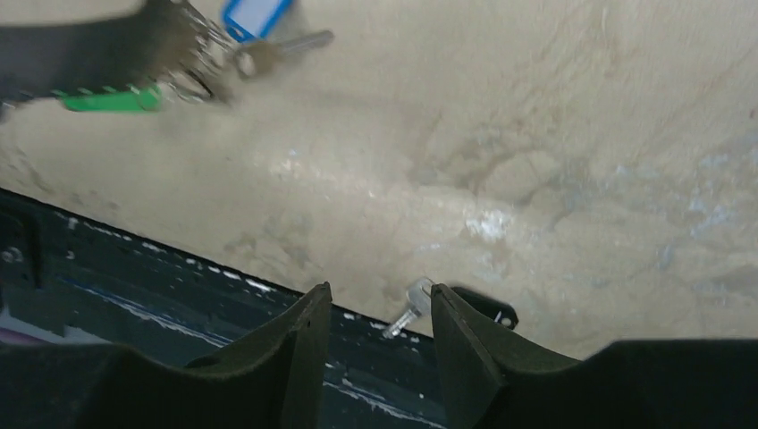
A horizontal scan of the image sees the green-tagged key at x=130, y=102 before the blue-tagged key at x=251, y=17. At which edge, right or left, does the scan finish?

right

If the robot must leave behind whichever item appears nearer the top of the photo, which of the blue-tagged key at x=251, y=17 or the green-tagged key at x=130, y=102 does it take?

the green-tagged key

To narrow the gap between the blue-tagged key at x=251, y=17 and the green-tagged key at x=130, y=102 by nudging only the green-tagged key at x=130, y=102, which side of the green-tagged key at x=130, y=102 do you touch, right or left, in the camera's view?

left

